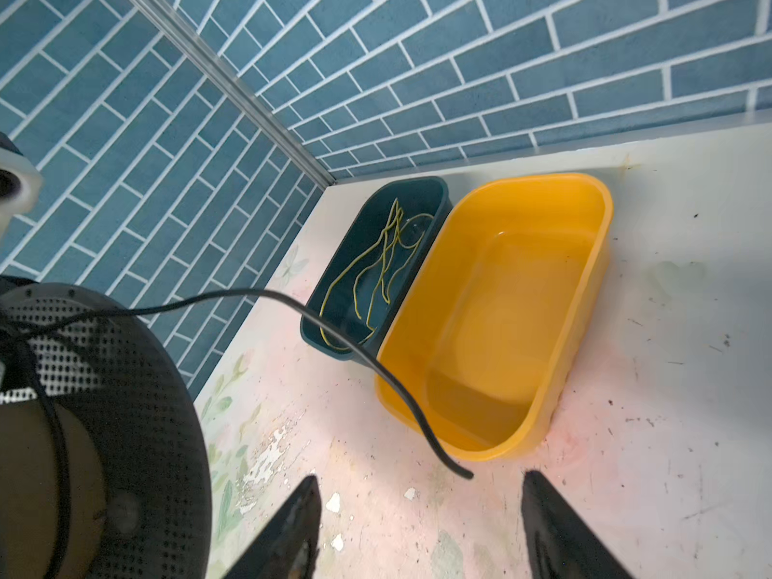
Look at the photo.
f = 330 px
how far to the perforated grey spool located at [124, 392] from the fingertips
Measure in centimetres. ~14.4 cm
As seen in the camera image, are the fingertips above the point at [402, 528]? yes
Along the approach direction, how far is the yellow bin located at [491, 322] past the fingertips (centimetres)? ~23.2 cm
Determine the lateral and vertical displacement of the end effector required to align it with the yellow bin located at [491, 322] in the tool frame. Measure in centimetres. right by 8.1 cm, then down by 8.2 cm
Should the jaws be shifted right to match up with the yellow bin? yes
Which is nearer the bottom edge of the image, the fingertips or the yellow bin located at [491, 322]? the fingertips
